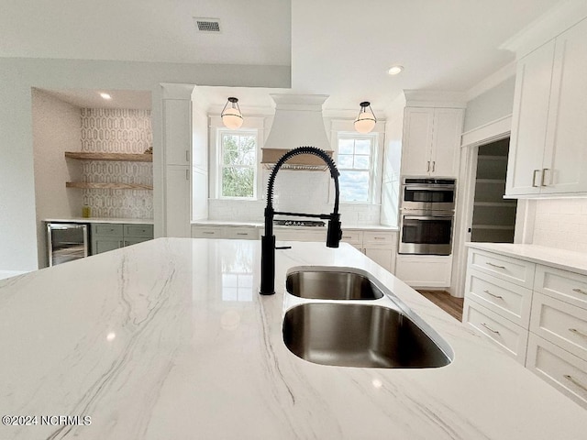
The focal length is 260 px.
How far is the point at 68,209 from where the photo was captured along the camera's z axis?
3953mm

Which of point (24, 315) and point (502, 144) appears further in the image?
point (502, 144)

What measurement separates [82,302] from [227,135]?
12.5ft

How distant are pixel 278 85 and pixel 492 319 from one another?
3.36 m

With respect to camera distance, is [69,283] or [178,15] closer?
[69,283]

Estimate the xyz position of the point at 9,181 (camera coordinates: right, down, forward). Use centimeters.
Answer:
(-376, -52, 343)

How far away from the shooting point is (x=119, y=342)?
1.69ft

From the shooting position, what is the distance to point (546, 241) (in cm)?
231

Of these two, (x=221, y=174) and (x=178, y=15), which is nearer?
(x=178, y=15)

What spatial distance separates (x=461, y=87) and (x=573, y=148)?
5.84ft

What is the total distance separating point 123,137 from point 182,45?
2.02 m

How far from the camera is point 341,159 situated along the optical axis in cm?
418

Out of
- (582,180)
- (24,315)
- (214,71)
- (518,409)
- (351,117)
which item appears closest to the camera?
(518,409)

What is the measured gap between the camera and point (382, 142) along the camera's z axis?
4.10m

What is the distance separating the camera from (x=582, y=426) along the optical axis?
0.36 meters

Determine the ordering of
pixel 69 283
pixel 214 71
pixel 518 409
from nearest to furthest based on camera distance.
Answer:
pixel 518 409 → pixel 69 283 → pixel 214 71

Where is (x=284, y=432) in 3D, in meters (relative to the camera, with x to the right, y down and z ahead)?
(-0.01, 0.27, 0.33)

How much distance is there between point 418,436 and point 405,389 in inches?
3.4

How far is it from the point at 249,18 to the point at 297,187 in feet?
7.17

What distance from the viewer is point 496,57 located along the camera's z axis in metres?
2.51

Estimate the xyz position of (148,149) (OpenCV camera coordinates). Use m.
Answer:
(-2.18, -1.05, 3.88)

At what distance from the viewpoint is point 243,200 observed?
4.12 metres

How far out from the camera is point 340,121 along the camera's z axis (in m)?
4.04
